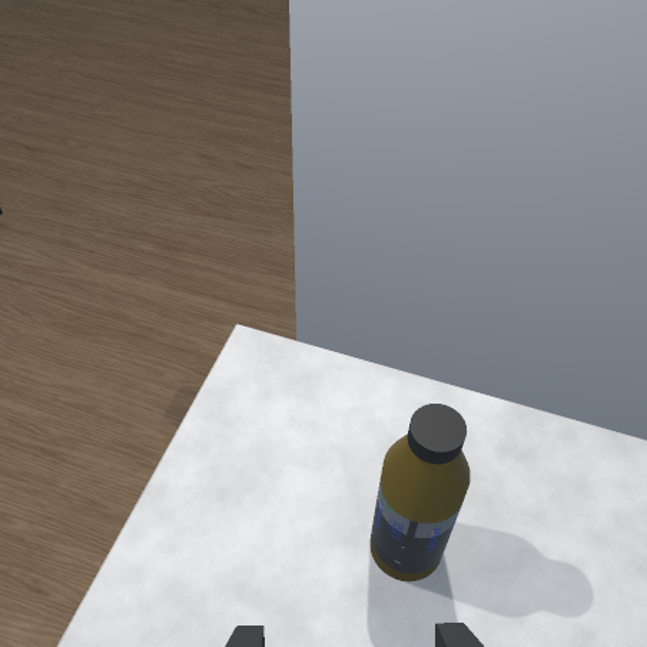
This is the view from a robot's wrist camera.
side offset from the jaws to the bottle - Right 0.053 meters.
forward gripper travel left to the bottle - 0.220 meters.
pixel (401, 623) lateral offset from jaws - Right 0.053 meters.
